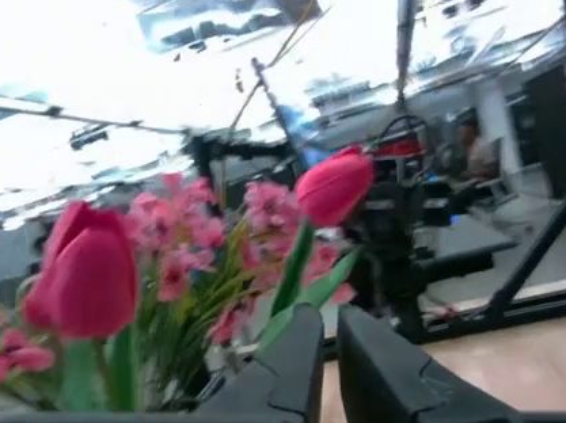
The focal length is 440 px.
Is the breadth of the red tulip seen at [79, 303] smaller than 7 centimetres? Answer: yes
how long is the red tulip seen at [79, 303] Answer: 4.4 centimetres
what's the real distance the green leaf seen at [293, 269] to the red tulip seen at [79, 303] Answer: 12.0 centimetres
